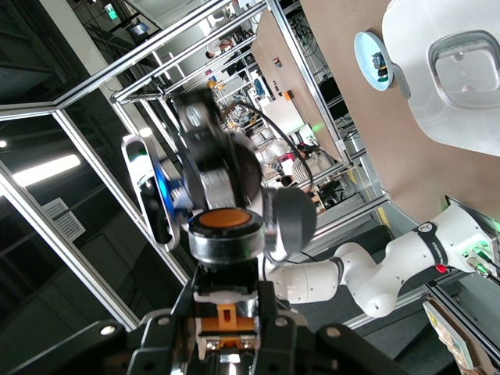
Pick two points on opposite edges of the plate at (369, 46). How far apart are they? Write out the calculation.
True span ≈ 17.4 cm
Edge pixels: (363, 32), (384, 90)
Apparent span = sqrt((384 - 363)^2 + (90 - 32)^2) = 62 px
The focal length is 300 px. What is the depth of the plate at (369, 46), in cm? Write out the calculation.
Distance from the camera = focal length * true span / apparent span = 300 * 17.4 / 62 = 84.2 cm
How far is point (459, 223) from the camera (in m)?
0.814
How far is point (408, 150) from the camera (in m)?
1.027
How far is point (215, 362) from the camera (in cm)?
14.2
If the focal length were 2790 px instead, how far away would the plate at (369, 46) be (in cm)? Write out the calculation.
Distance from the camera = focal length * true span / apparent span = 2790 * 17.4 / 62 = 783.0 cm
